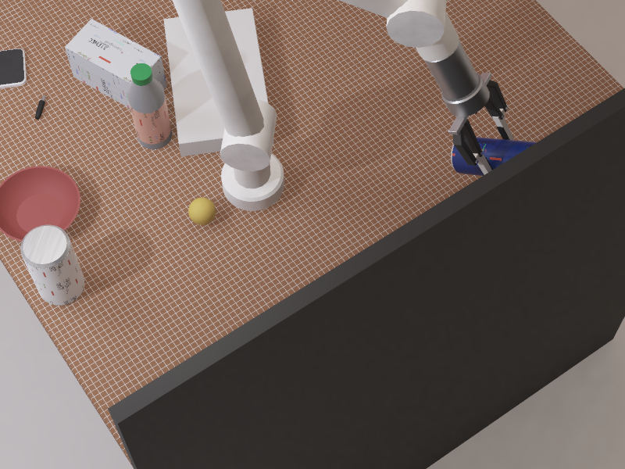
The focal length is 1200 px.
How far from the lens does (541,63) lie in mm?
1889

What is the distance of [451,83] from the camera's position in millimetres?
1522

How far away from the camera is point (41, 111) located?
184.2 centimetres

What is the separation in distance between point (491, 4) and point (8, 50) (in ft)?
2.543

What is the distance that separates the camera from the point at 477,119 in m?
1.838

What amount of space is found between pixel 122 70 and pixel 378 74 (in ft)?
1.303

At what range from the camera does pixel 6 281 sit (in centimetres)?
244.3

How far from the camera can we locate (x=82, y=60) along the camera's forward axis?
1817mm

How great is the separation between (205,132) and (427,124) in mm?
338

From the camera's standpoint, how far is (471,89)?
1.535 metres

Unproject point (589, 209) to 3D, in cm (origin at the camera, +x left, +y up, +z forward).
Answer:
(-37.8, 3.4, 164.0)

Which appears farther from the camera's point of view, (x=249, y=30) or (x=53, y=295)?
(x=249, y=30)

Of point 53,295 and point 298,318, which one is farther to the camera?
point 53,295

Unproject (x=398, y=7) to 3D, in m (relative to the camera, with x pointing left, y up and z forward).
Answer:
(-0.102, 0.270, 1.428)

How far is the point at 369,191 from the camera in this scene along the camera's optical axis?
1.777 m

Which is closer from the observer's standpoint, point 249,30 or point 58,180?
point 58,180

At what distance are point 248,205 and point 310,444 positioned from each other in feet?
1.159
